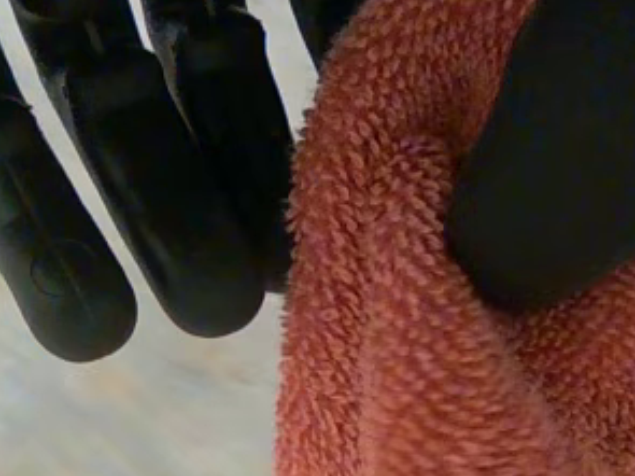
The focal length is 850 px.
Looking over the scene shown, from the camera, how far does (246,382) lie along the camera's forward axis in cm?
51.8

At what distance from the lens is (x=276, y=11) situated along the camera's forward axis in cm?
57.7

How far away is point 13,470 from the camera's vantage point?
1.676 feet

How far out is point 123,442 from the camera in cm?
51.2

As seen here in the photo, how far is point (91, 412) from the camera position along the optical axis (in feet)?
1.699

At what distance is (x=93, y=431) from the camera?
0.515m

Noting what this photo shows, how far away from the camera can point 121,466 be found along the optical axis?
1.669 feet

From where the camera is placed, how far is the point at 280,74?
1.859 feet
